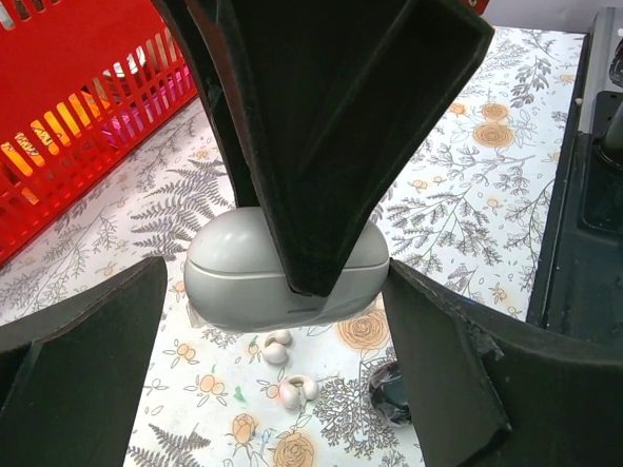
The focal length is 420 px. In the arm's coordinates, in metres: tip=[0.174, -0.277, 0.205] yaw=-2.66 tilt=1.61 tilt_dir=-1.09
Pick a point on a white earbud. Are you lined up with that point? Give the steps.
White earbud: pixel (296, 387)
Going straight down, the gripper lands at: (273, 267)
Error right in the image ≈ -0.009 m (measured parallel to the ground, though from here the point appears right of the landing spot)
Error up in the image ≈ 0.023 m (measured parallel to the ground, though from here the point appears below the landing spot)
Image right, in the arm's axes = (cos(yaw), sin(yaw)) = (cos(-2.66), sin(-2.66)) = (-0.886, -0.463)
Image up, in the arm's axes = (-sin(yaw), cos(yaw)) = (0.463, -0.886)
Move = error right × image right + error up × image up = -0.009 × (-0.886, -0.463) + 0.023 × (0.463, -0.886) = (0.019, -0.016) m
New position = tip + move = (0.174, -0.277) + (0.019, -0.016) = (0.193, -0.293) m
Length of the move = √(0.019² + (-0.016)²) = 0.025 m
Lined up (within 0.02 m)? 0.025 ≥ 0.02, so no
